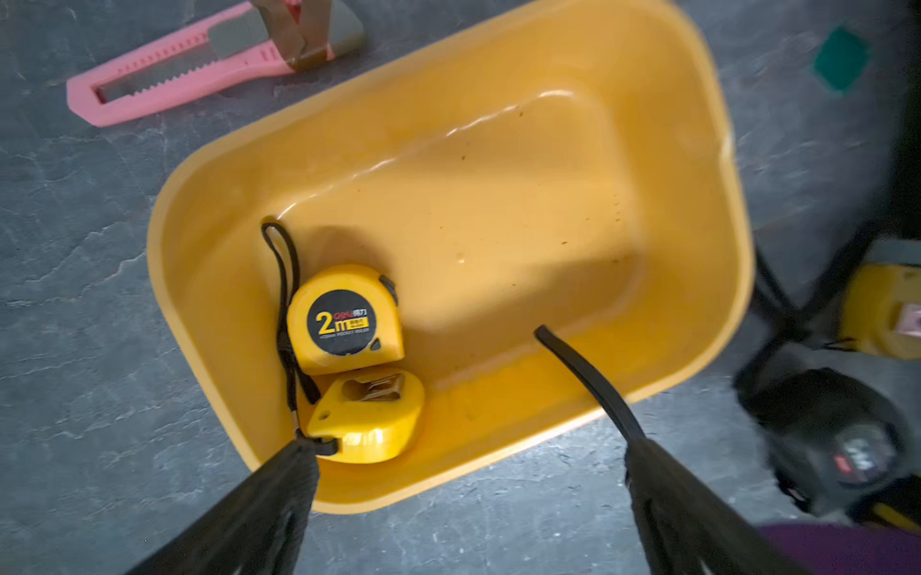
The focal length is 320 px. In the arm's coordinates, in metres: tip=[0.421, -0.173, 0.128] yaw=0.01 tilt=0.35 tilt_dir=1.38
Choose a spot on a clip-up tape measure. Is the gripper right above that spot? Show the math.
Clip-up tape measure: at (369, 422)
Going straight down, the gripper lands at: (450, 339)
Gap right in the image: about -0.041 m
Gap up in the image: about -0.022 m
Image right, in the arm's axes = (cos(yaw), sin(yaw)) = (cos(0.01), sin(0.01)) = (1.000, 0.010)
Image up, in the arm's axes = (-sin(yaw), cos(yaw)) = (-0.010, 1.000)
Move = gap right * image right + gap up * image up = -0.041 * (1.000, 0.010) + (-0.022) * (-0.010, 1.000) = (-0.041, -0.022) m
New position = tip + move = (0.421, -0.173) + (-0.041, -0.022) = (0.380, -0.195) m
Distance to move = sqrt((-0.041)^2 + (-0.022)^2) = 0.047 m
Lined up (within 0.02 m)? 0.047 >= 0.02, so no
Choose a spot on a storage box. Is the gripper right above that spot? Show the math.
Storage box: at (499, 224)
Going straight down, the gripper lands at: (450, 339)
Gap right in the image: about 0.031 m
Gap up in the image: about 0.070 m
Image right, in the arm's axes = (cos(yaw), sin(yaw)) = (cos(0.01), sin(0.01)) = (1.000, 0.010)
Image up, in the arm's axes = (-sin(yaw), cos(yaw)) = (-0.010, 1.000)
Move = gap right * image right + gap up * image up = 0.031 * (1.000, 0.010) + 0.070 * (-0.010, 1.000) = (0.030, 0.070) m
New position = tip + move = (0.421, -0.173) + (0.030, 0.070) = (0.451, -0.103) m
Distance to move = sqrt(0.030^2 + 0.070^2) = 0.076 m
Lined up (within 0.02 m)? 0.076 >= 0.02, so no
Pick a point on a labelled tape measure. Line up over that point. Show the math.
Labelled tape measure: at (344, 319)
Going straight down, the gripper lands at: (450, 339)
Gap right in the image: about -0.059 m
Gap up in the image: about 0.021 m
Image right, in the arm's axes = (cos(yaw), sin(yaw)) = (cos(0.01), sin(0.01)) = (1.000, 0.010)
Image up, in the arm's axes = (-sin(yaw), cos(yaw)) = (-0.010, 1.000)
Move = gap right * image right + gap up * image up = -0.059 * (1.000, 0.010) + 0.021 * (-0.010, 1.000) = (-0.059, 0.020) m
New position = tip + move = (0.421, -0.173) + (-0.059, 0.020) = (0.362, -0.153) m
Distance to move = sqrt((-0.059)^2 + 0.020^2) = 0.062 m
Lined up before moving (within 0.02 m)? 0.062 >= 0.02, so no
